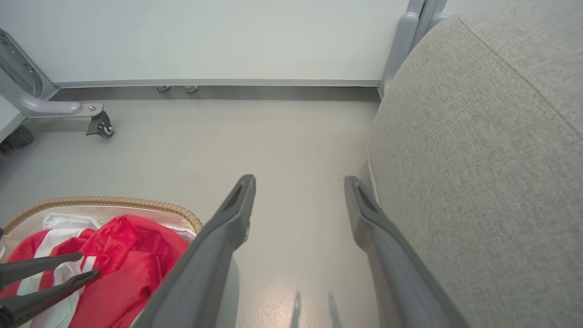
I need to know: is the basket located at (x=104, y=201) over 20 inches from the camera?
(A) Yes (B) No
B
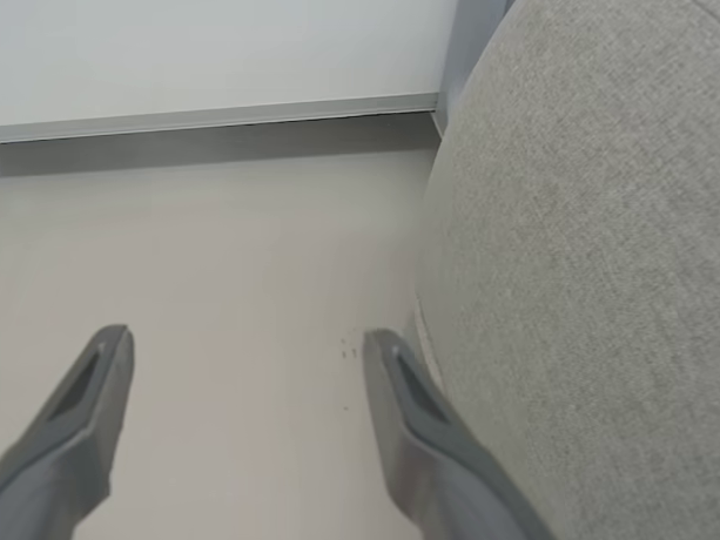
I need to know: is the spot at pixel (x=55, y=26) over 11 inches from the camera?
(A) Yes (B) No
A
